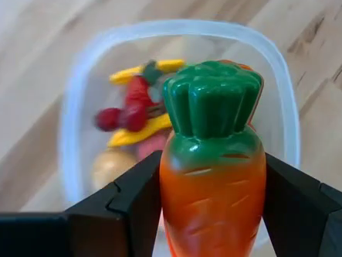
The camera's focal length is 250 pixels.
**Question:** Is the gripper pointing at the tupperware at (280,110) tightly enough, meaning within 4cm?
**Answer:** Nope

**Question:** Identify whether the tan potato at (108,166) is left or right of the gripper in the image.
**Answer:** Left

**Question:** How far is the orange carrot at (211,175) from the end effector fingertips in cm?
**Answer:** 3.5cm

